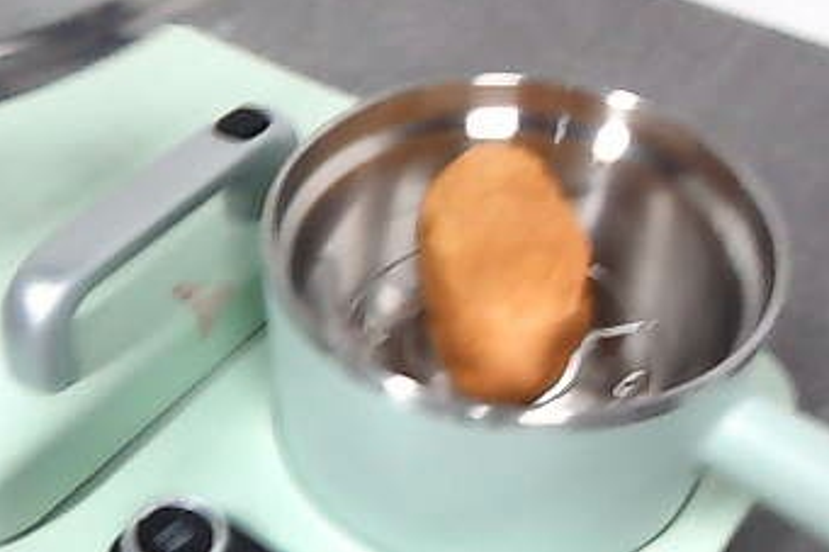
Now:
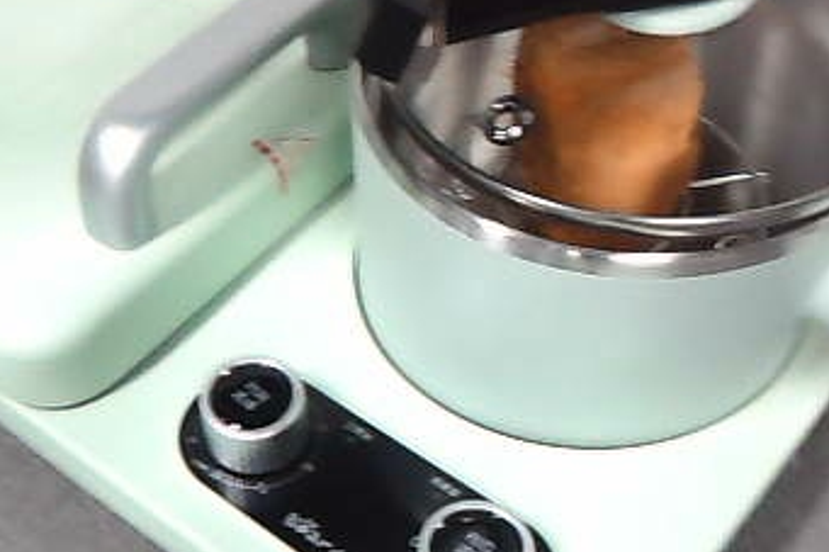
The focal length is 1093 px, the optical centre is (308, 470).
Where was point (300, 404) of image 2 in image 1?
[223, 543]
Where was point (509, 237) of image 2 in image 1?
[412, 397]
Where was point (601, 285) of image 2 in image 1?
[505, 441]
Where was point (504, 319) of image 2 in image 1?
[418, 467]
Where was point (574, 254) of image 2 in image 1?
[478, 412]
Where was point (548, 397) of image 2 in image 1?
[463, 538]
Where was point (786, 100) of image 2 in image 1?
[678, 258]
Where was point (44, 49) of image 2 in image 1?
out of view
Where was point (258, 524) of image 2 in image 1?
out of view
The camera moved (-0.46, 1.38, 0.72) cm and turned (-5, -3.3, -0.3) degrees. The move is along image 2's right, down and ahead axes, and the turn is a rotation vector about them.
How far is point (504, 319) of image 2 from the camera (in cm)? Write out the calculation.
Match in image 1: (418, 467)
Lens distortion: small
With the camera's turn undone = (418, 467) rotated by (5, 3.3, 0.3) degrees = (483, 372)
Shift in y = 372 - 319 = 53 px
Pixels from centre = 372 - 470 = -98 px
Depth = (focal length * move down - pixels from centre * move ahead) / shift = (1093 * 1.38 - (-98) * 0.72) / 53 = (1508.34 - (-70.56)) / 53 = 1578.9 / 53 = 29.8 cm
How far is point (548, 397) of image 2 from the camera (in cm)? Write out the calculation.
Match in image 1: (463, 538)
Lens distortion: small
With the camera's turn undone = (463, 538) rotated by (5, 3.3, 0.3) degrees = (527, 444)
Shift in y = 444 - 397 = 47 px
Pixels from centre = 444 - 470 = -26 px
Depth = (focal length * move down - pixels from centre * move ahead) / shift = (1093 * 1.38 - (-26) * 0.72) / 47 = (1508.34 - (-18.72)) / 47 = 1527.06 / 47 = 32.5 cm
